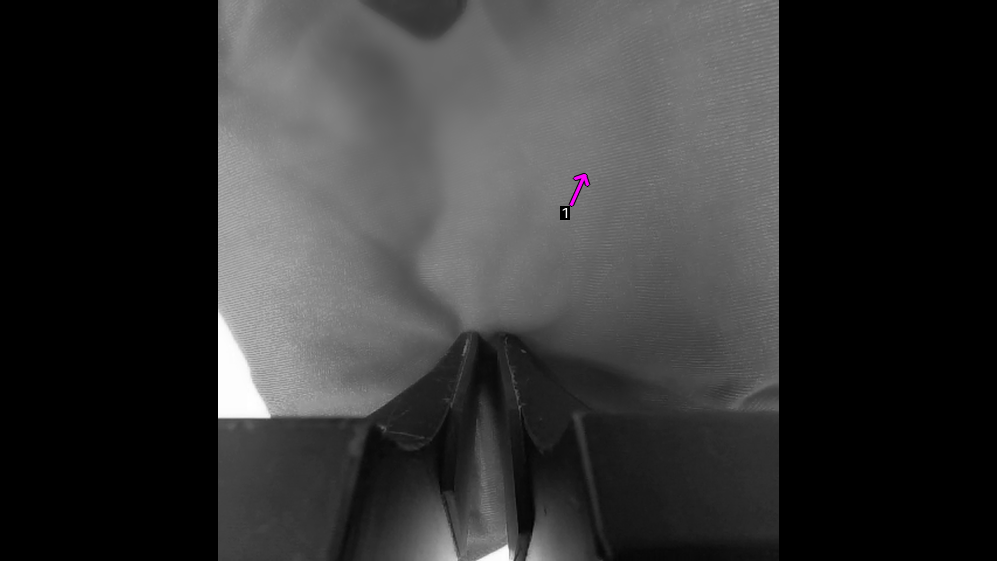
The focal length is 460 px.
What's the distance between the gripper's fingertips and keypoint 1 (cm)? 6.3
